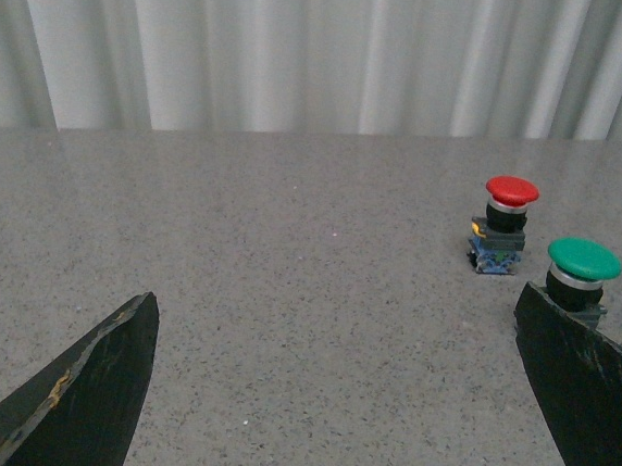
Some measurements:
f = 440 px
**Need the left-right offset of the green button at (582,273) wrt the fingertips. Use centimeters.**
16.2 to the right

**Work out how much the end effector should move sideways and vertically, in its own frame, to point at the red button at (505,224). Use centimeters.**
16.2 to the right; 11.0 down

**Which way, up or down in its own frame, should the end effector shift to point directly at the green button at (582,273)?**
down

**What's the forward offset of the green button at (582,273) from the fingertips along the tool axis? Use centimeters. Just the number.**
12.1

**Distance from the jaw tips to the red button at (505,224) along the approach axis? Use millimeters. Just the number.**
213

